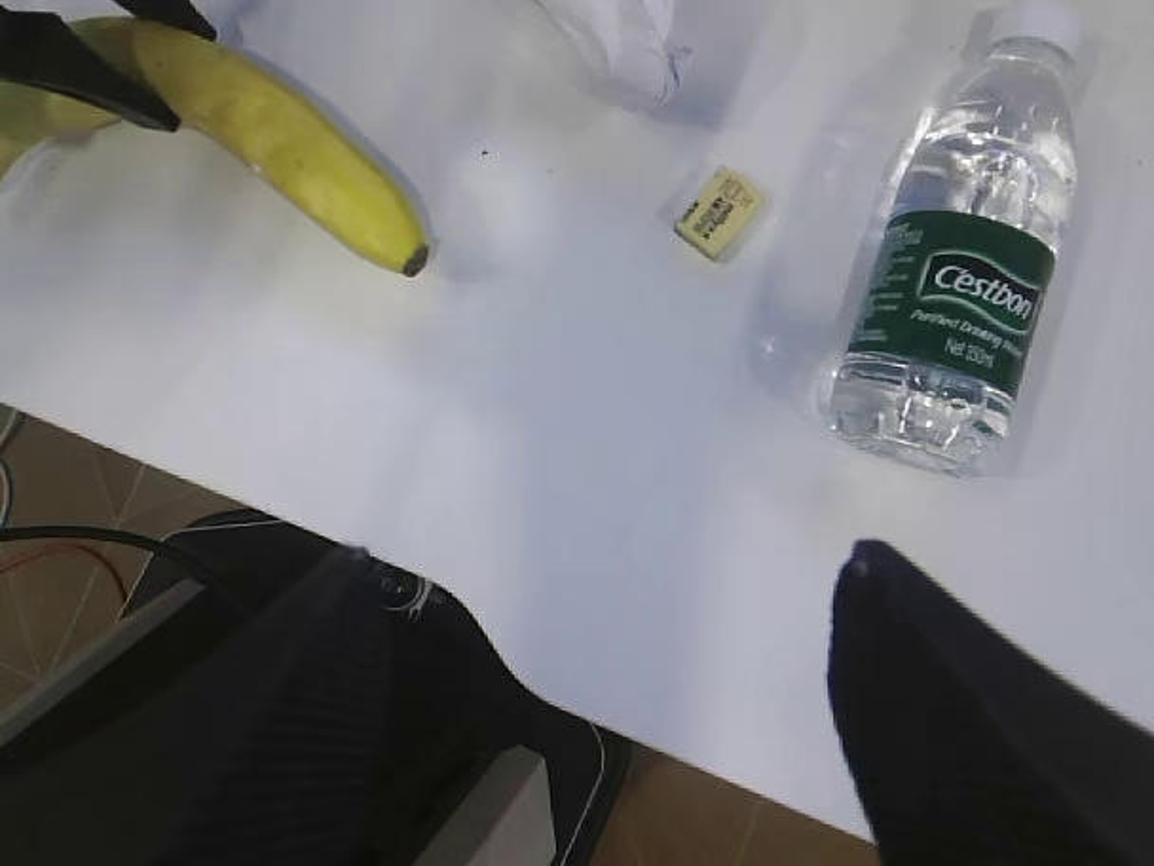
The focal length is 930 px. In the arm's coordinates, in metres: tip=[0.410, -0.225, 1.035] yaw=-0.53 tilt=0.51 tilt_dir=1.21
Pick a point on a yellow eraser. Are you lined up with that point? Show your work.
Yellow eraser: pixel (727, 202)
Going straight down, the gripper lands at: (648, 485)
Offset right in the picture ≈ 0.033 m
Offset up in the picture ≈ 0.112 m
Picture right, in the arm's axes = (cos(yaw), sin(yaw)) = (cos(-0.53), sin(-0.53)) = (0.863, -0.506)
Picture up, in the arm's axes = (-sin(yaw), cos(yaw)) = (0.506, 0.863)
Move = offset right × picture right + offset up × picture up = 0.033 × (0.863, -0.506) + 0.112 × (0.506, 0.863) = (0.085, 0.080) m
New position = tip + move = (0.410, -0.225) + (0.085, 0.080) = (0.495, -0.145) m
Length of the move = √(0.085² + 0.080²) = 0.117 m
Lined up (within 0.02 m)? 0.117 ≥ 0.02, so no
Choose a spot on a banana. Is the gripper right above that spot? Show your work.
Banana: pixel (224, 97)
Going straight down, the gripper lands at: (648, 485)
Offset right in the picture ≈ -0.161 m
Offset up in the picture ≈ 0.150 m
Picture right, in the arm's axes = (cos(yaw), sin(yaw)) = (cos(-0.53), sin(-0.53)) = (0.863, -0.506)
Picture up, in the arm's axes = (-sin(yaw), cos(yaw)) = (0.506, 0.863)
Move = offset right × picture right + offset up × picture up = -0.161 × (0.863, -0.506) + 0.150 × (0.506, 0.863) = (-0.063, 0.211) m
New position = tip + move = (0.410, -0.225) + (-0.063, 0.211) = (0.347, -0.014) m
Length of the move = √((-0.063)² + 0.211²) = 0.220 m
Lined up (within 0.02 m)? 0.220 ≥ 0.02, so no
